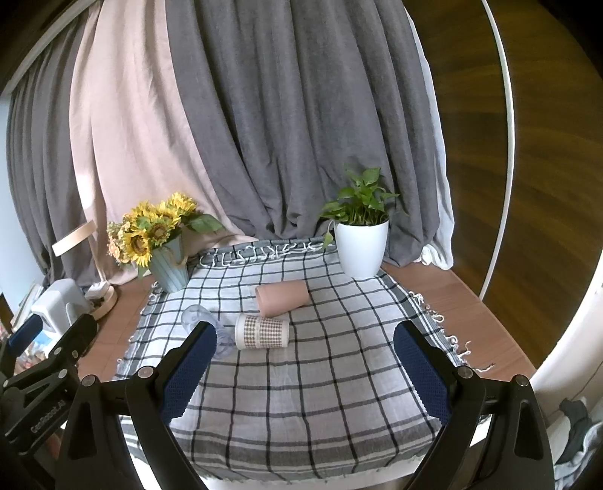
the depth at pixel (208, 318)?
431 millimeters

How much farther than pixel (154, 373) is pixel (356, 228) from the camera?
458 millimeters

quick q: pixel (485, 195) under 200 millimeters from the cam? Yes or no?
no

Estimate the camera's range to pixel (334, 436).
264 millimeters

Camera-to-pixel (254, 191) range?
647 millimeters

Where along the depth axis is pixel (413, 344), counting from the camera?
85 millimeters

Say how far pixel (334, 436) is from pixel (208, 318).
322 millimeters

